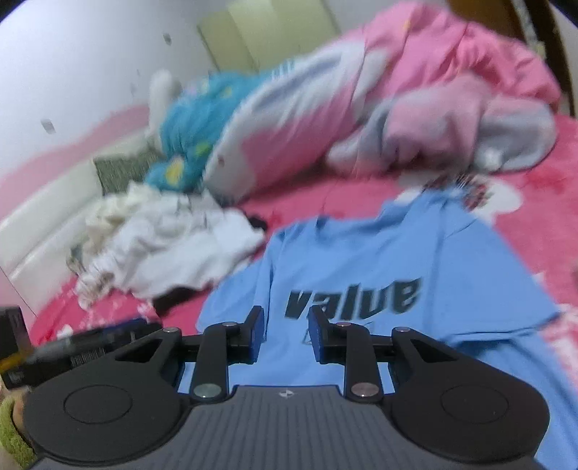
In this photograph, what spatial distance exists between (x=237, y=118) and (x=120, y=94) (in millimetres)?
1200

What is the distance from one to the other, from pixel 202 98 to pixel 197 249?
491mm

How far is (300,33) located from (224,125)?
5.237 feet

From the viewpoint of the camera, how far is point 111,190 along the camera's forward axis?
0.969m

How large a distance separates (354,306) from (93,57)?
5.806 ft

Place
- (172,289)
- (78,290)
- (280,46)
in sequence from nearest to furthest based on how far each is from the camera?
(172,289)
(78,290)
(280,46)

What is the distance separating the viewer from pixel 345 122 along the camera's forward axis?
531mm

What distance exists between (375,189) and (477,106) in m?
0.271

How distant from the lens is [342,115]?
0.521 m

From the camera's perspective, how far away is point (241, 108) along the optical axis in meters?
0.537

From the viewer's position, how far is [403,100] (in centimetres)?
39.4

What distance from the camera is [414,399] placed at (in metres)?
0.052

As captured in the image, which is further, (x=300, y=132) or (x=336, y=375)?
(x=300, y=132)

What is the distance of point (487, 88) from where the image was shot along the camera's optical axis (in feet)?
1.619

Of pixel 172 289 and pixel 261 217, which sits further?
pixel 261 217

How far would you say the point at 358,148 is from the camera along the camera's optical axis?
50.8 centimetres

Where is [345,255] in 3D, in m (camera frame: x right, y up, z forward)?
(0.081, -0.009, 0.377)

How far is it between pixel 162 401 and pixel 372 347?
6.2 centimetres

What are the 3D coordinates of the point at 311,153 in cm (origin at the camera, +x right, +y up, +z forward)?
(5.5, 21.6, 58.6)

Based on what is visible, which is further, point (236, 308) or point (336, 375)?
point (236, 308)

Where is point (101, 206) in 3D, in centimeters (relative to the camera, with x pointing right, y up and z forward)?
(-52.3, 11.9, 62.4)

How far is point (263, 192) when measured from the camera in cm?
71.3

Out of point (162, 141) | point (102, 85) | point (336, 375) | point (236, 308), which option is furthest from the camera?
point (102, 85)
